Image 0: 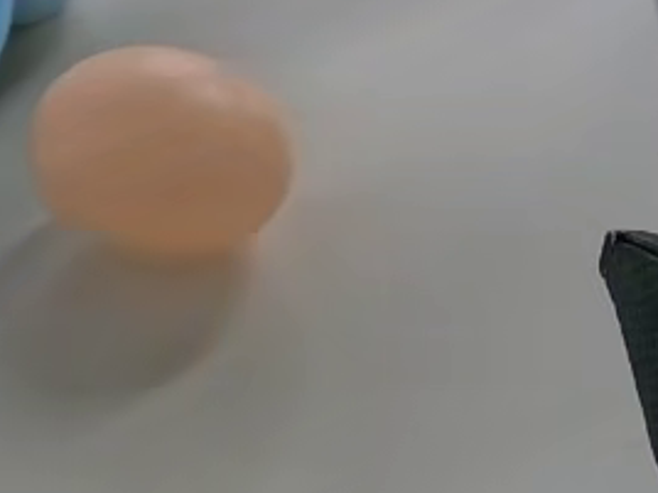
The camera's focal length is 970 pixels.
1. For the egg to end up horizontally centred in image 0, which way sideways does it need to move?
Right
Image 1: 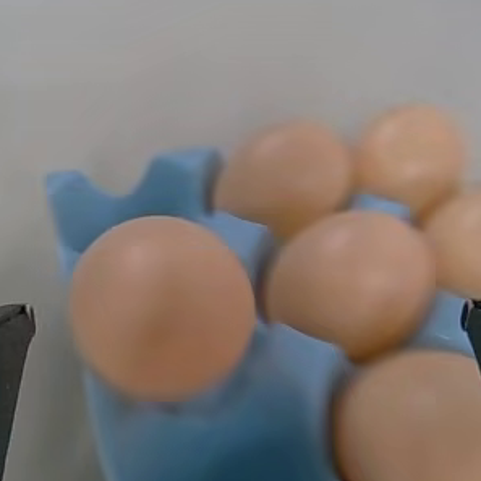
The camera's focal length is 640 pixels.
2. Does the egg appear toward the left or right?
Left
